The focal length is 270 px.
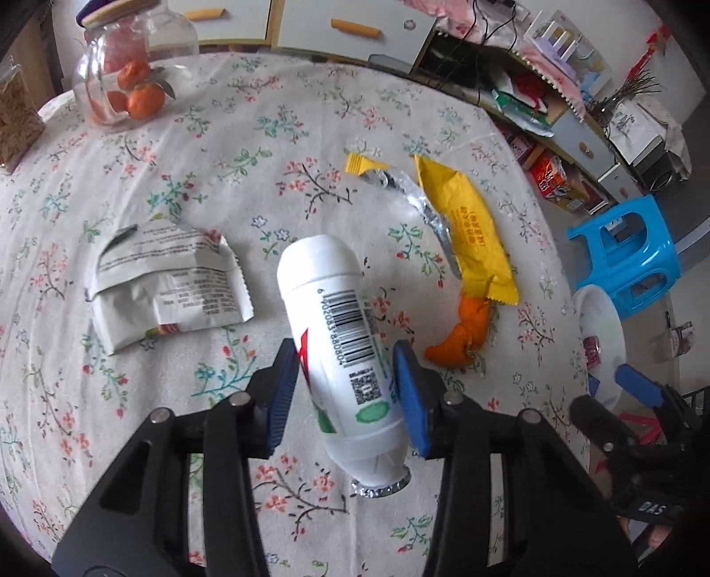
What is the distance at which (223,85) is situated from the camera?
0.20 m

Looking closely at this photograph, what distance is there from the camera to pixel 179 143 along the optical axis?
166 mm

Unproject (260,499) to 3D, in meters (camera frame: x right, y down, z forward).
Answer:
(-0.044, 0.115, 0.103)

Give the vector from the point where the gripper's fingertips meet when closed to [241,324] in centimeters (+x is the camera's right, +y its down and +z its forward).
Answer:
(-5.6, -1.0, 0.8)

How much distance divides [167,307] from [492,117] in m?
1.07

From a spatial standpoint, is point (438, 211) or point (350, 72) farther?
point (350, 72)

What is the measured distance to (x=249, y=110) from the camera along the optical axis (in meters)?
0.20

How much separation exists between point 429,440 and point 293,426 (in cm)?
8.6

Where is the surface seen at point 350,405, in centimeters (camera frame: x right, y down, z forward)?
(0.2, 4.5, 9.1)

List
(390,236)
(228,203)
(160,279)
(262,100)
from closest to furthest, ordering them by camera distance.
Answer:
1. (160,279)
2. (228,203)
3. (390,236)
4. (262,100)

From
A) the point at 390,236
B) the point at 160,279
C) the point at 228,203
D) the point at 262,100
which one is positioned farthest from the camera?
the point at 262,100

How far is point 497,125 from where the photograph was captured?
0.78 meters

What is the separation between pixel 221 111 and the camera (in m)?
0.19

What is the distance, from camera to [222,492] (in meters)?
0.04

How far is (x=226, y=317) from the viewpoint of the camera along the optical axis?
0.435ft

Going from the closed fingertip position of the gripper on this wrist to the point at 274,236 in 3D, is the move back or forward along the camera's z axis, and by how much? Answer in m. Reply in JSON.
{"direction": "forward", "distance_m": 0.032}

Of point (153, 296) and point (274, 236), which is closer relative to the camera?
point (153, 296)

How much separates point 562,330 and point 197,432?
287mm

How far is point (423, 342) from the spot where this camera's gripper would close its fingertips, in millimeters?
58

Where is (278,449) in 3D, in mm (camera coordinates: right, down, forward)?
(-34, 88, 118)

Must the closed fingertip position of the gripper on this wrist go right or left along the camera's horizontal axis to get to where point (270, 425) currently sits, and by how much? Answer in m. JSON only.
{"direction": "left", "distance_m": 0.021}

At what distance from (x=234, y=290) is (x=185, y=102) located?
196mm

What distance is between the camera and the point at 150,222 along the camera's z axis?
13.5 cm

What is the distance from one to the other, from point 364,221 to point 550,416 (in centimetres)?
22.5

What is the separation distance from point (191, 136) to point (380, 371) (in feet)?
0.70

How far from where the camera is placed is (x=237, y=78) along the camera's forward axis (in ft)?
0.70

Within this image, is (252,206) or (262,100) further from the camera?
(262,100)
